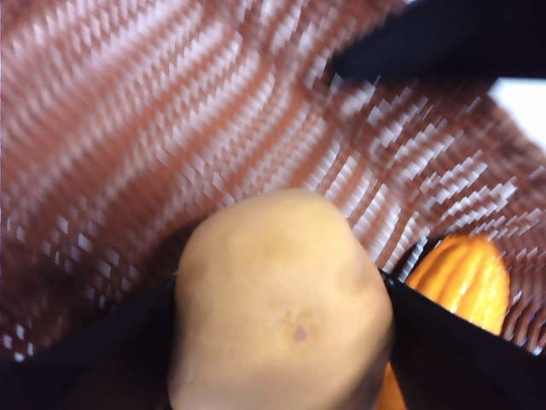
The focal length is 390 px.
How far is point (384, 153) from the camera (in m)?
0.194
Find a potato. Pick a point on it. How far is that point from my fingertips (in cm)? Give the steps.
Where the fingertips would meet: pixel (279, 283), depth: about 13.3 cm
Potato: pixel (283, 324), depth: about 8.4 cm
Ahead = object depth - fingertip depth = 8.4 - 13.3 = -4.9 cm
Right of the fingertips: about 0.1 cm
Down from the fingertips: about -0.1 cm
Distance = sqrt(ahead^2 + right^2 + down^2) = sqrt((-4.9)^2 + 0.1^2 + (-0.1)^2) = 4.9 cm
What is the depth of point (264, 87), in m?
0.195
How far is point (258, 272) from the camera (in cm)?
8.9
